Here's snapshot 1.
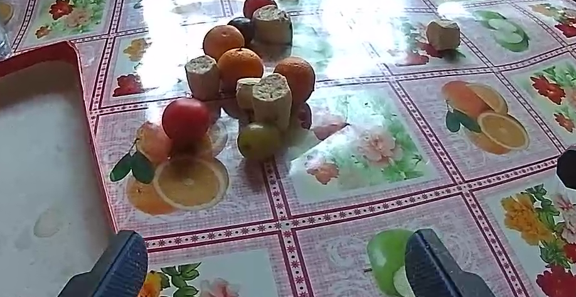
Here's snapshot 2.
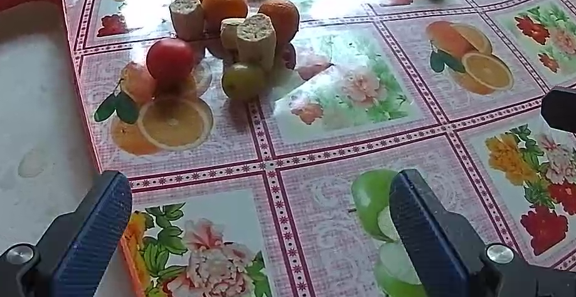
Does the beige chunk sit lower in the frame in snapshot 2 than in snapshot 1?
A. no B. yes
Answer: A.
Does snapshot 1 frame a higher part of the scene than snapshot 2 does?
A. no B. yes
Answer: B.
